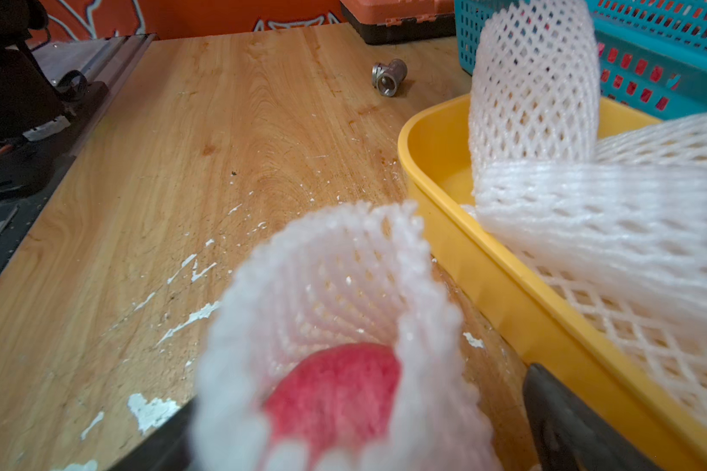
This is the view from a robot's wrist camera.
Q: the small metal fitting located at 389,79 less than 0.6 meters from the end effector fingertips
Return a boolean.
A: true
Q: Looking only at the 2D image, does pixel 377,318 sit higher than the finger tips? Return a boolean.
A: true
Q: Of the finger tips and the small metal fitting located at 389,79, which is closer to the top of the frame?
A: the small metal fitting located at 389,79
